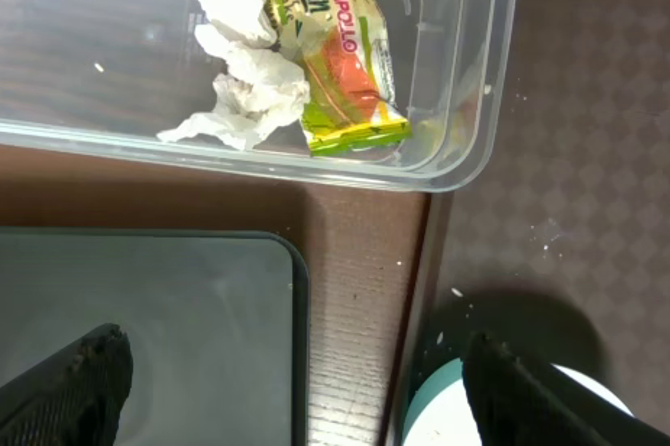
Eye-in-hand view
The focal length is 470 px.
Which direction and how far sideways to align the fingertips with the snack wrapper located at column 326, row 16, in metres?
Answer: 0.016 metres to the right, more or less.
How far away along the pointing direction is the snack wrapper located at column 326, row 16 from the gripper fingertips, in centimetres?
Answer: That'd be 18.4 centimetres.
